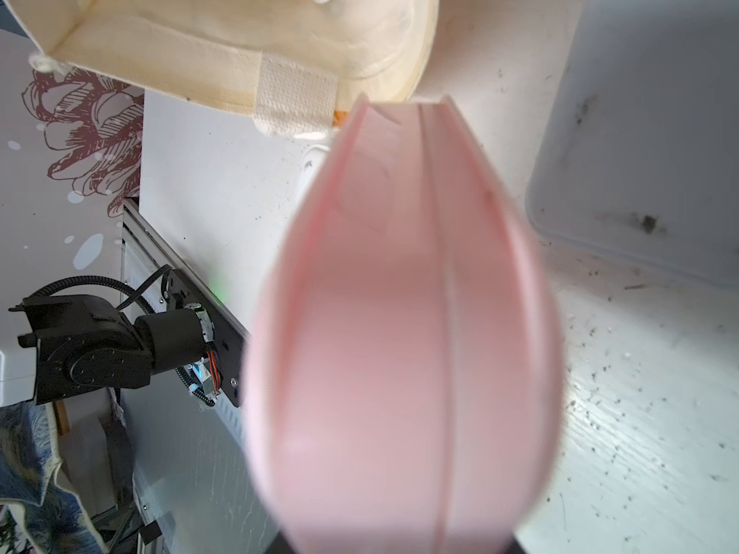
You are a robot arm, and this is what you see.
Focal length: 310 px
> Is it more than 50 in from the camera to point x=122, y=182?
no
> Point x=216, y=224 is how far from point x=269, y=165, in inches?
4.6 in
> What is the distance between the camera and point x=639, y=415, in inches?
5.4 in
